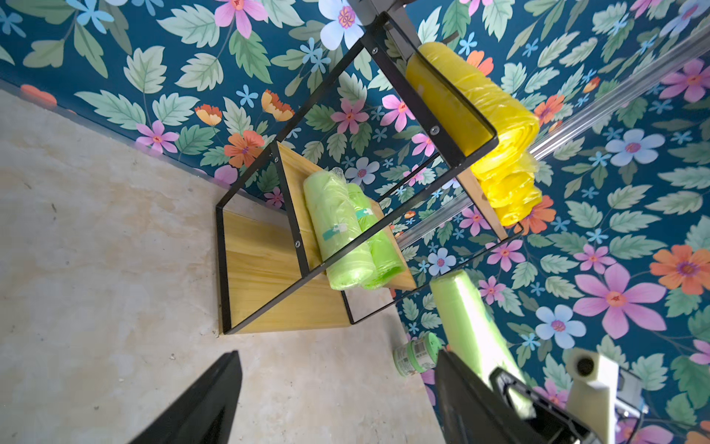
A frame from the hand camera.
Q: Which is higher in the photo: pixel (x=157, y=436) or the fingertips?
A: the fingertips
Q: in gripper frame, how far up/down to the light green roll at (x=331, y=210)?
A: down by 29 millimetres
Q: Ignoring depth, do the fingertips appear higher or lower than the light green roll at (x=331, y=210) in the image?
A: lower
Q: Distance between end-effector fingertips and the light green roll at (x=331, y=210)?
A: 205 millimetres
